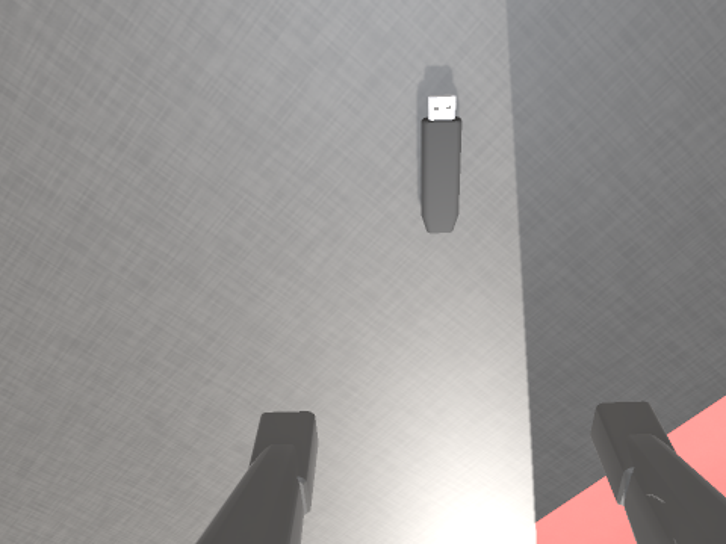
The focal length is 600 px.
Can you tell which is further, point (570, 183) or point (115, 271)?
point (115, 271)

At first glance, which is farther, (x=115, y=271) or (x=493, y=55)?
(x=115, y=271)

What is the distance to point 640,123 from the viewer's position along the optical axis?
18.2 centimetres

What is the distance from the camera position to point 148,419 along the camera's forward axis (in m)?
0.25

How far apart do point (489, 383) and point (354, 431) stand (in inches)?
2.36

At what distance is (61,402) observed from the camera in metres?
0.24

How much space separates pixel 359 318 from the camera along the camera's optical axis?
0.22 m

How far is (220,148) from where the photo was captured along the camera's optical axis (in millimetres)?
190

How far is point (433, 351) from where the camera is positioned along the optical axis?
0.23 meters

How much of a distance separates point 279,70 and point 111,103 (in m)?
0.05

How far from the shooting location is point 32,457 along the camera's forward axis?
0.856ft

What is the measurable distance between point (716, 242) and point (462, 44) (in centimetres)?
11.3

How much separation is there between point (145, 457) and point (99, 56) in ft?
0.54

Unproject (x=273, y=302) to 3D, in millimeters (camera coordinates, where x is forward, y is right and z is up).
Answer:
(219, -32, -11)

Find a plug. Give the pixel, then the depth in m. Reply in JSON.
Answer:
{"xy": [440, 165], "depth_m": 0.185}

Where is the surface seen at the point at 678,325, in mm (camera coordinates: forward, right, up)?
(221, 119, -20)

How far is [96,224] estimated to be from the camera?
20.4 centimetres
